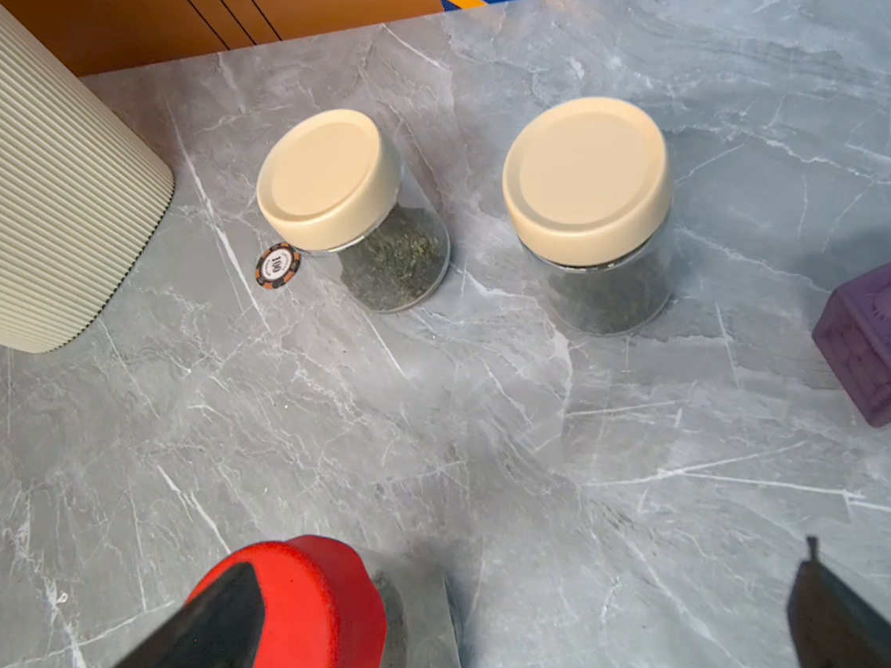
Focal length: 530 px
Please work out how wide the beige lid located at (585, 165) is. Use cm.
Around 7.7 centimetres, I'd say.
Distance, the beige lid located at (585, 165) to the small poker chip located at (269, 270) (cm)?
Approximately 30.2 centimetres.
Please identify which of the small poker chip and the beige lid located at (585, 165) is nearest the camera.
The beige lid is nearer.
